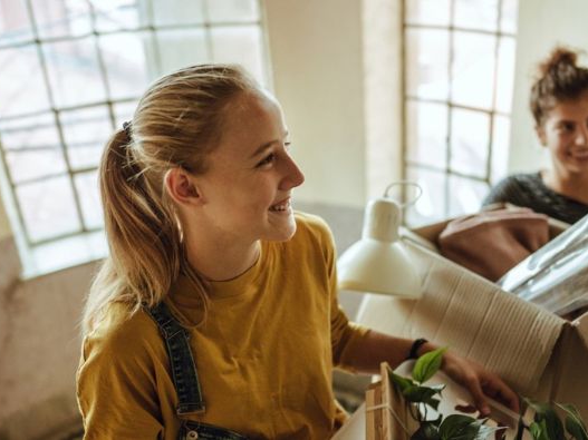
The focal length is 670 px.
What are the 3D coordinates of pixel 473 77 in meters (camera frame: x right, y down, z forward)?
(0.76, -0.60, 2.82)

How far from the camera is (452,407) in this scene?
128 cm

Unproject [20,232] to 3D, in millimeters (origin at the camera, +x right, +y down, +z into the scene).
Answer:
(-1108, 50, 2804)

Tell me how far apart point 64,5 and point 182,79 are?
1699mm

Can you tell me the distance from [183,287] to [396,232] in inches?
17.9

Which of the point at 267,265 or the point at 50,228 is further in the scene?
the point at 50,228

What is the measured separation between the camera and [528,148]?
8.20 ft

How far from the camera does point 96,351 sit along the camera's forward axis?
120cm

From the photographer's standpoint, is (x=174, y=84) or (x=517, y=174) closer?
(x=174, y=84)

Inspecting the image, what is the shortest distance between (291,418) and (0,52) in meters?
1.95

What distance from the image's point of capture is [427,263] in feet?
4.82

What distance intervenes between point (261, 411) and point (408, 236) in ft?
1.71

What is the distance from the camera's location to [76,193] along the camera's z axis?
2.95 metres

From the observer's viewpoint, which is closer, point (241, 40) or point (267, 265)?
point (267, 265)

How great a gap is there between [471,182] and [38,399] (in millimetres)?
2071

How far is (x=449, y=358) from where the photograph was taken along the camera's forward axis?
1346 millimetres

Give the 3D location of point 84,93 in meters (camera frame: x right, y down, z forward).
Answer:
(-0.86, -0.52, 2.82)

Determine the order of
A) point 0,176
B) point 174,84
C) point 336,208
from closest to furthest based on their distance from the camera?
point 174,84 → point 0,176 → point 336,208

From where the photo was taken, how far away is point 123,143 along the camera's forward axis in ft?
4.19

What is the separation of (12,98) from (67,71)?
0.23m

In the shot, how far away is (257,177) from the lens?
1.22m

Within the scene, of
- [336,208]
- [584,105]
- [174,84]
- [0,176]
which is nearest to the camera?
[174,84]

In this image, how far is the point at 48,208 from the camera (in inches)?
115
